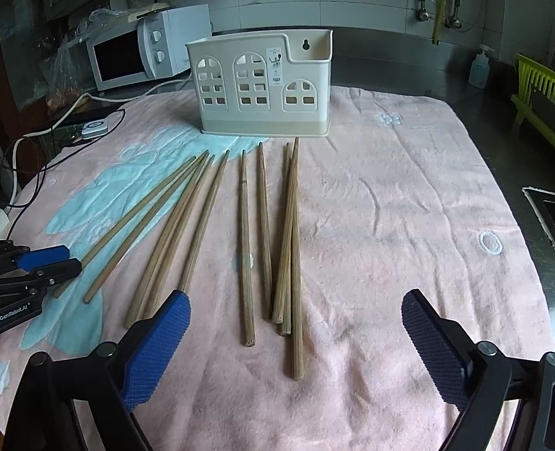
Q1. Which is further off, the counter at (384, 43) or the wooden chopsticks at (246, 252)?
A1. The counter is deeper.

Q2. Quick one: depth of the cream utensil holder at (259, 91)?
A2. 0.33 meters or so.

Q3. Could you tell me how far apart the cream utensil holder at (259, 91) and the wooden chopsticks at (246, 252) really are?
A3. 0.22 meters

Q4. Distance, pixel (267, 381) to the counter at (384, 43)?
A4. The distance is about 1.10 meters.

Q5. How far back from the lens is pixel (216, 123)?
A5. Its depth is about 0.38 meters.

